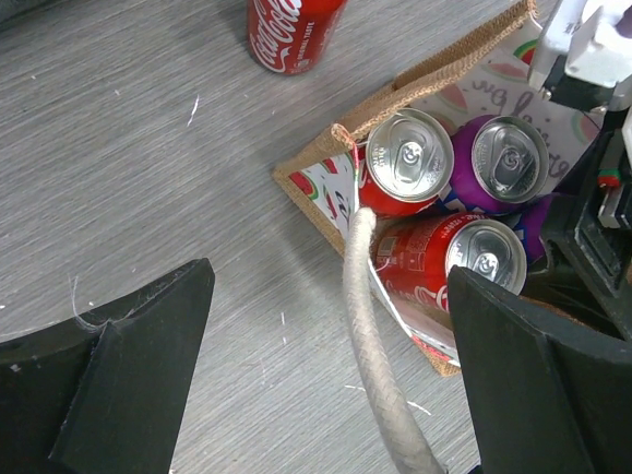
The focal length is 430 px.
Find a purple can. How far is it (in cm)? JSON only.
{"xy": [501, 152], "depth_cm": 25.7}
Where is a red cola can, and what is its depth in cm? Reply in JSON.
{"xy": [418, 252], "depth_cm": 26.4}
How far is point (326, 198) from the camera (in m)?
0.254
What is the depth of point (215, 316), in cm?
32.2
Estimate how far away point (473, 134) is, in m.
0.255
